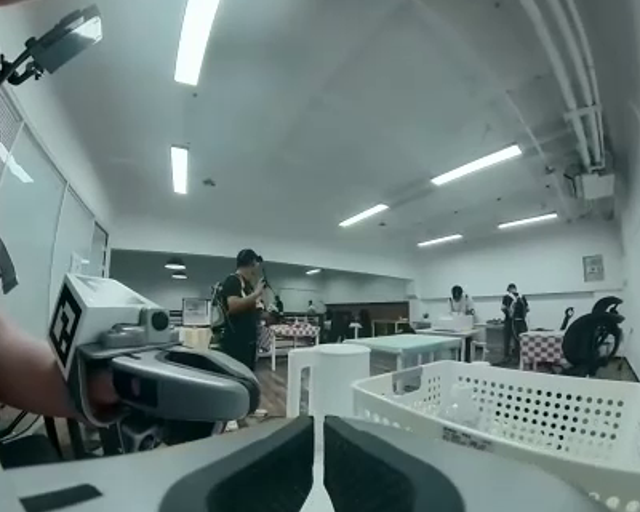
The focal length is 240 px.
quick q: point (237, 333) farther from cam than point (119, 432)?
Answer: Yes
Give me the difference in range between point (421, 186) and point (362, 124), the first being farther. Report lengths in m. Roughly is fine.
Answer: 1.4 m
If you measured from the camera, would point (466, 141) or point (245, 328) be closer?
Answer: Point (245, 328)
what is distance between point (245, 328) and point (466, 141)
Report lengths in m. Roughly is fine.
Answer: 4.0 m
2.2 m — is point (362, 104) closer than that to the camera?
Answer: No
